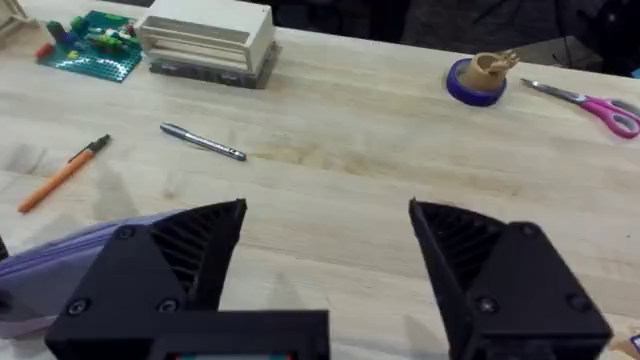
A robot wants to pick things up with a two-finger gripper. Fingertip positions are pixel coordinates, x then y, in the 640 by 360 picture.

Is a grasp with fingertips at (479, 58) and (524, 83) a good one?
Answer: Yes

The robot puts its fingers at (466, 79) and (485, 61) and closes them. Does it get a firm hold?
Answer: No

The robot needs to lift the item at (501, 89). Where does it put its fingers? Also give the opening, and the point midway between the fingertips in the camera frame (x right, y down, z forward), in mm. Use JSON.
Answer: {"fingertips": [[467, 49], [515, 77]], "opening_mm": 85, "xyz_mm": [252, -170, 553]}

